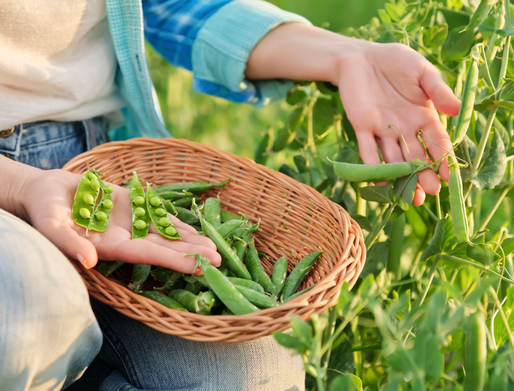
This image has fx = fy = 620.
The open pea pod at pixel (139, 209) appears at a camera distance of forty-four centimetres.
As for the green pea pod at pixel (467, 100) and the point at (214, 28), the farther away is the point at (214, 28).
The distance between the lens and the wicker basket is fifty-two centimetres.
The depth of the point at (308, 241) is forty-eight centimetres.
Relative to the camera, the point at (344, 75) sits at a depth of fifty-one centimetres.
The point at (289, 213) lies at roughly fifty centimetres from the camera.
